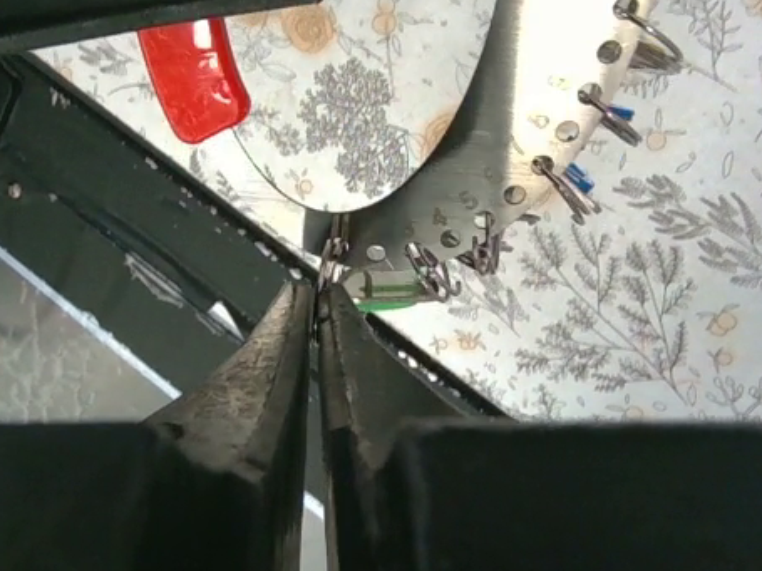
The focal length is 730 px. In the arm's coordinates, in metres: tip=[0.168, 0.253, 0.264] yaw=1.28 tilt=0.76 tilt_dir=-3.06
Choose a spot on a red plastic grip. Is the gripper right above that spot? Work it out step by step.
Red plastic grip: pixel (200, 91)
Spot straight below the gripper: (478, 160)
Error right in the image ≈ -0.021 m
Error up in the image ≈ 0.042 m
Image right, in the arm's axes = (cos(yaw), sin(yaw)) = (cos(1.28), sin(1.28)) = (0.287, 0.958)
Image up, in the arm's axes = (-sin(yaw), cos(yaw)) = (-0.958, 0.287)
Move = error right × image right + error up × image up = -0.021 × (0.287, 0.958) + 0.042 × (-0.958, 0.287) = (-0.046, -0.008) m
Goal = tip + move = (0.168, 0.253) + (-0.046, -0.008) = (0.122, 0.245) m
Length of the move = √((-0.046)² + (-0.008)²) = 0.047 m
Lined up (within 0.02 m)? 0.047 ≥ 0.02, so no
